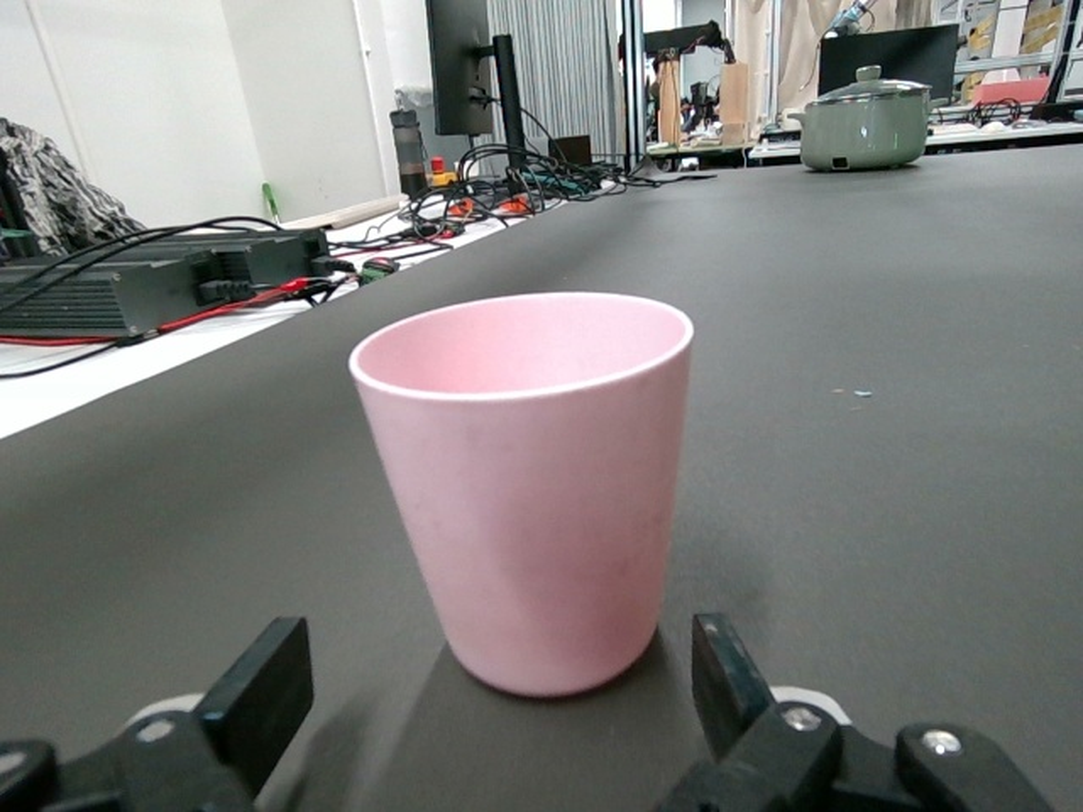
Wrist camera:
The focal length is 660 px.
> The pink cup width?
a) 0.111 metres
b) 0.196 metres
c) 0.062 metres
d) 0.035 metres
c) 0.062 metres
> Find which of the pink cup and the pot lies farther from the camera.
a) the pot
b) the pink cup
a) the pot
